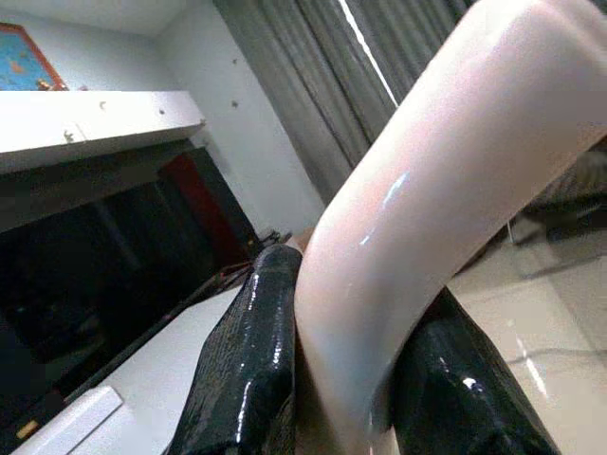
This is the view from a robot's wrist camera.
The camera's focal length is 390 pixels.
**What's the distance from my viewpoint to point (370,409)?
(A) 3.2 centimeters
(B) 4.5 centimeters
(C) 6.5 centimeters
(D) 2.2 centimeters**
C

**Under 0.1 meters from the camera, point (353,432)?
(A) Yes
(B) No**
A

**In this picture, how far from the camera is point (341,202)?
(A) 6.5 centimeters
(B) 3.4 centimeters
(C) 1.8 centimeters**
A

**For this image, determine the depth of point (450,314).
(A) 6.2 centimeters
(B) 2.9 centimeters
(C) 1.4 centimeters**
A

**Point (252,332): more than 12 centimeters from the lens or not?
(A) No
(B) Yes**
A

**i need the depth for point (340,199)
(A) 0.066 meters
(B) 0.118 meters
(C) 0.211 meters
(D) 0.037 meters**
A

